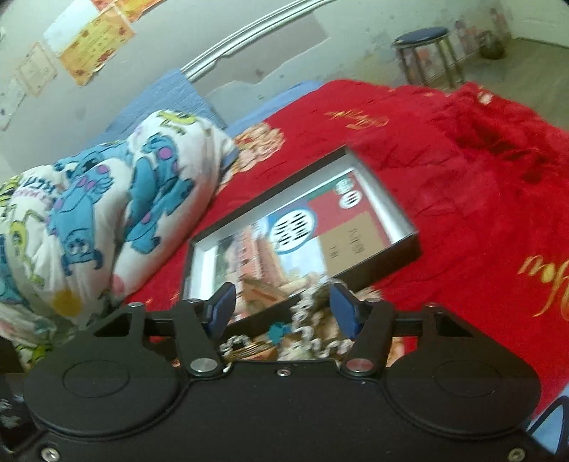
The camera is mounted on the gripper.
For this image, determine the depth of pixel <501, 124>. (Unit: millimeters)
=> 234 millimeters
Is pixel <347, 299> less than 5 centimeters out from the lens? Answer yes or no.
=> no
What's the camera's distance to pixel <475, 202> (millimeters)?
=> 232 millimeters
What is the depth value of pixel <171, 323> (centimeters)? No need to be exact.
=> 8 centimeters
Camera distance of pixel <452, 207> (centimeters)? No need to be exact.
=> 25 centimeters
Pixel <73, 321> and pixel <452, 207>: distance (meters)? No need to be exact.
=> 0.78 meters
